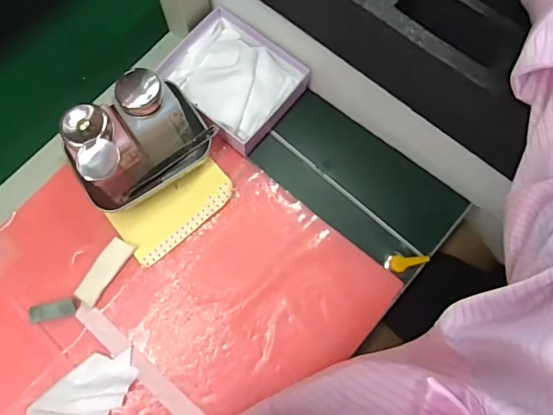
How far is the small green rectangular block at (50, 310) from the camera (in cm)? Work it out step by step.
Opposite edges: (28, 317), (77, 305)
Real size ~ 4.9 cm
Size in pixels = sqrt((77 - 28)**2 + (317 - 305)**2) = 50 px
Focal length ~ 450 px
Distance = focal length * real size / size in pixels = 450 * 4.9 / 50 = 44.1 cm
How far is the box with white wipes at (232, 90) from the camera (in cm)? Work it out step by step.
Opposite edges: (188, 33), (280, 118)
Real size ~ 13.7 cm
Size in pixels = sqrt((280 - 188)**2 + (118 - 33)**2) = 125 px
Distance = focal length * real size / size in pixels = 450 * 13.7 / 125 = 49.3 cm
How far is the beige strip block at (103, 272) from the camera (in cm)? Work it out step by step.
Opposite edges: (125, 242), (80, 302)
Real size ~ 7.4 cm
Size in pixels = sqrt((125 - 80)**2 + (302 - 242)**2) = 75 px
Distance = focal length * real size / size in pixels = 450 * 7.4 / 75 = 44.4 cm
